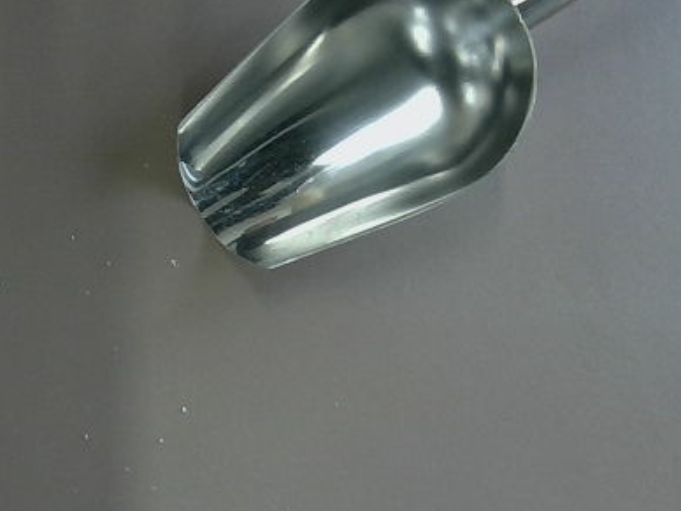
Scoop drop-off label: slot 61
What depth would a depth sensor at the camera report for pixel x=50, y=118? Maybe 33.6 centimeters.
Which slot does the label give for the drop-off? The label gives slot 61.
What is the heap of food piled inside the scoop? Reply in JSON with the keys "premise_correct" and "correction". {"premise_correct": false, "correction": "There is no heap of food in the scoop; it looks empty."}
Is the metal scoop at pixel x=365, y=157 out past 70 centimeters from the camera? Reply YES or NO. NO
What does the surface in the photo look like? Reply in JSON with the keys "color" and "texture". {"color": "grey", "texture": "smooth, with a few tiny pale specks"}
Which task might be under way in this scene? It may be a scooping task, perhaps picking up or moving loose material, though no action is clearly shown.
